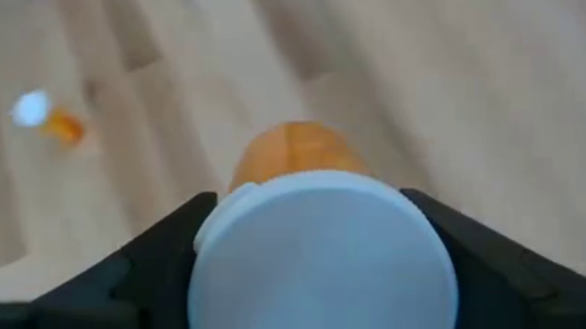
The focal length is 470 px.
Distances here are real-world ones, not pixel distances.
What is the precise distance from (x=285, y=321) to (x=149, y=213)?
1.041 feet

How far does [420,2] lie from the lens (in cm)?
23.2

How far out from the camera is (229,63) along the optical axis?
399 mm

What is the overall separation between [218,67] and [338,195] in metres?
0.346

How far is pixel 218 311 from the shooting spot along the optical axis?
0.079 m

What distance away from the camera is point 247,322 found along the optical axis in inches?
3.15

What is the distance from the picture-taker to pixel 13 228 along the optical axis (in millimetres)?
386

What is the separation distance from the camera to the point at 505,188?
8.08 inches

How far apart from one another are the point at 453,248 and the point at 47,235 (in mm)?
383

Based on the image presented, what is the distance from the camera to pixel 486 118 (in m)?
0.213

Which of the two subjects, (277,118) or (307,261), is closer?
(307,261)

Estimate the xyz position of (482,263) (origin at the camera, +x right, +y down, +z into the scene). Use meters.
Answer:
(0.029, 0.015, 0.074)

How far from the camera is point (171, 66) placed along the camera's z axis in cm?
40.6

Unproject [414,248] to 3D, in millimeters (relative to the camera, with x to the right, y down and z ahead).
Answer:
(20, 13, 78)

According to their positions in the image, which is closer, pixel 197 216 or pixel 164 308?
pixel 164 308

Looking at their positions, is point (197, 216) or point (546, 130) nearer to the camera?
point (197, 216)

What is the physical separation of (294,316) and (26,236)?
14.99 inches

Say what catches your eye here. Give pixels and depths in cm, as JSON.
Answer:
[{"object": "white cap", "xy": [325, 281], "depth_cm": 7.8}]
